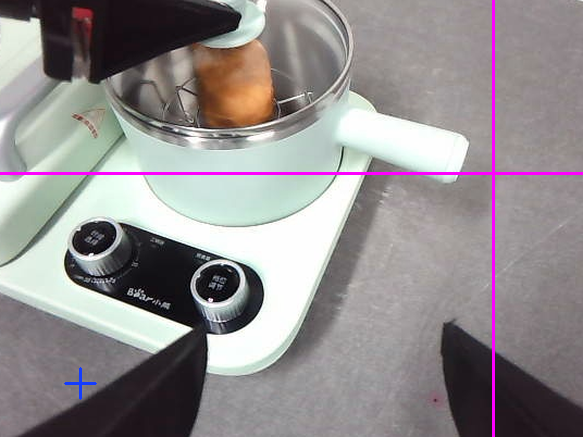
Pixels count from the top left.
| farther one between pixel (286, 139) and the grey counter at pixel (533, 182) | The grey counter at pixel (533, 182) |
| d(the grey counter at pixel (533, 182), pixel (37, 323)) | 16.5 inches |
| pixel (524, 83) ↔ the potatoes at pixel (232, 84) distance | 13.7 inches |
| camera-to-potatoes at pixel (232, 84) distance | 12.1 inches |
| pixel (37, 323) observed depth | 14.5 inches |
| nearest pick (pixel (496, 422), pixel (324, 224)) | Pixel (496, 422) |
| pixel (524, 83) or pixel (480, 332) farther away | Pixel (524, 83) |
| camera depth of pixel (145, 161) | 12.8 inches |
